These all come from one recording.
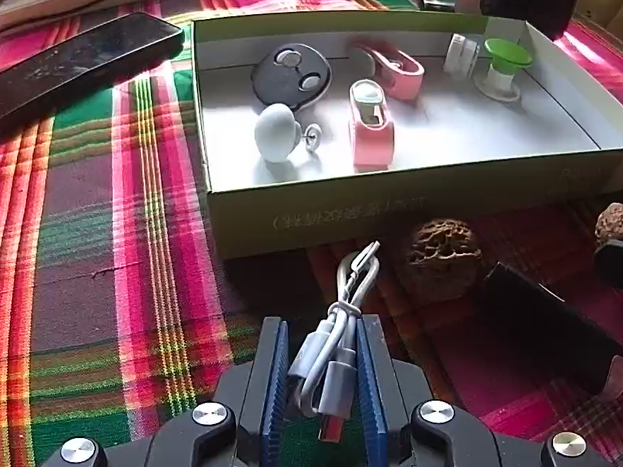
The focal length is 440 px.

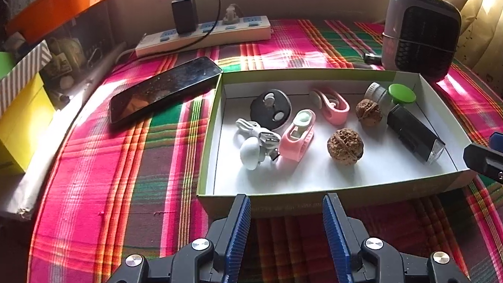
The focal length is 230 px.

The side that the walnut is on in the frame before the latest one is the right.
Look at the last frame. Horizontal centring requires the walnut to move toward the left.
